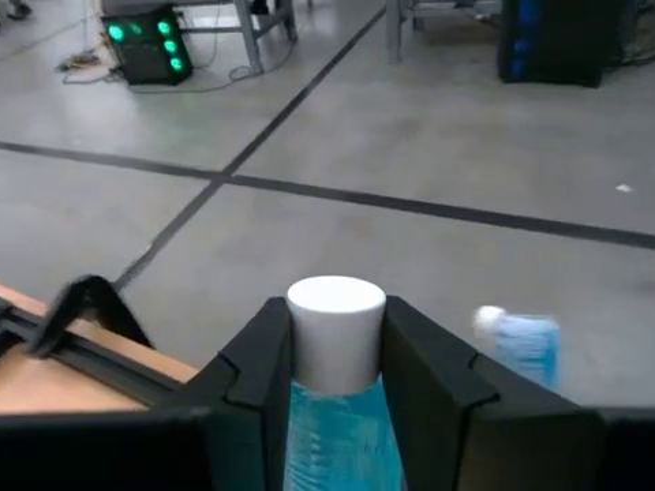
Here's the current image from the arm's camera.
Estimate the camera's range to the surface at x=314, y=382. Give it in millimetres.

~94 millimetres

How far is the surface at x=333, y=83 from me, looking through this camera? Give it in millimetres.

~2660 millimetres

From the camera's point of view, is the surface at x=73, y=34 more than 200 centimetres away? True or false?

true

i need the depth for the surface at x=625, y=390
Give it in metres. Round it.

~1.13 metres

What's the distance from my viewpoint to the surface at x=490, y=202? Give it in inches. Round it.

~67 inches

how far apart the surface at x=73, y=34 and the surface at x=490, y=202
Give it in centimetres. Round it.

~462 centimetres

